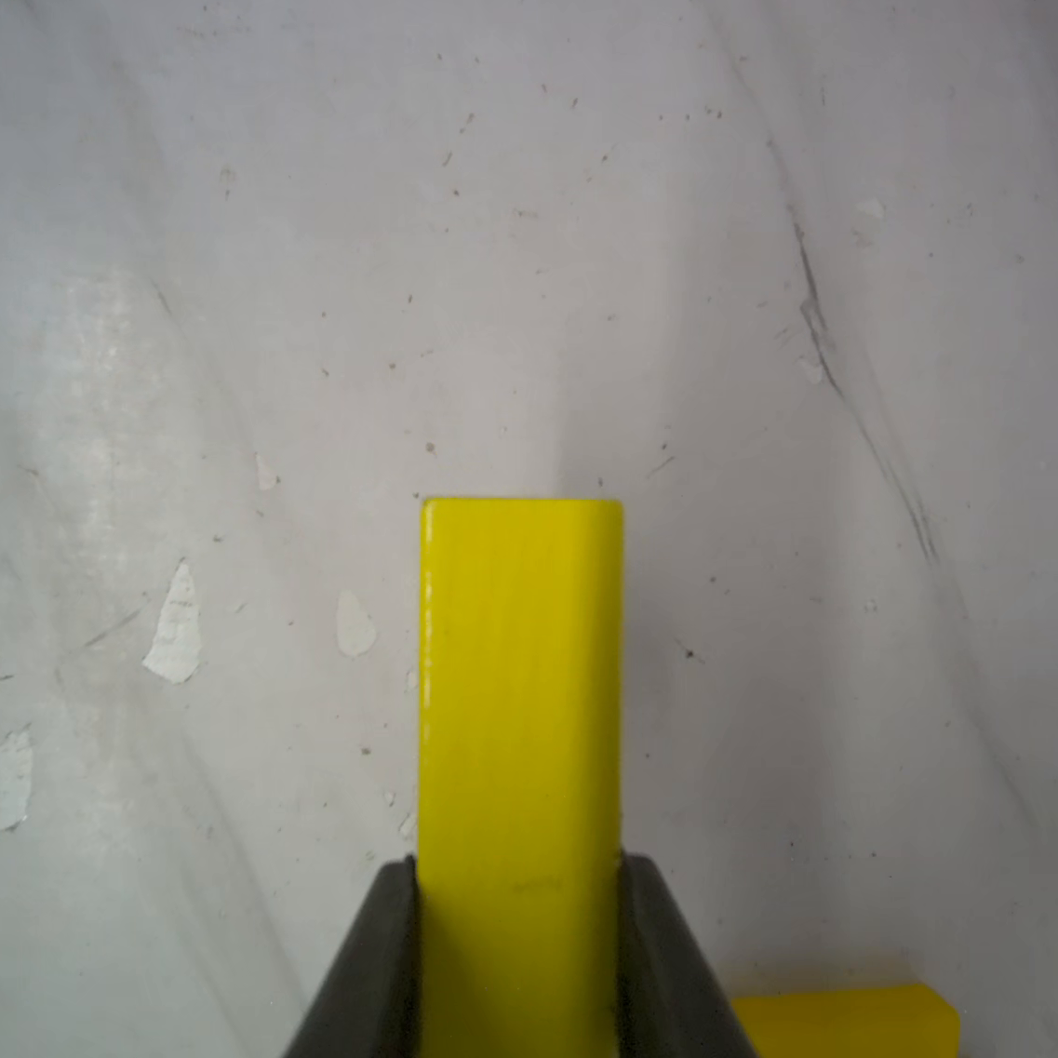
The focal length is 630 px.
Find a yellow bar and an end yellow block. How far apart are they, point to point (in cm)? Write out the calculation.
Yellow bar: pixel (519, 642), depth ≈ 7.9 cm
End yellow block: pixel (861, 1050), depth ≈ 19.9 cm
Gap across the image ≈ 17.7 cm
Depth gap = 19.9 − 7.9 = 12.0 cm
Distance = √(gap across the image² + depth gap²) = √(17.7² + 12.0²) = 21.4 cm
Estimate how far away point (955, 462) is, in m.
0.223
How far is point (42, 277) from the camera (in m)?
0.163
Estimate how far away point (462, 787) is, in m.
0.079
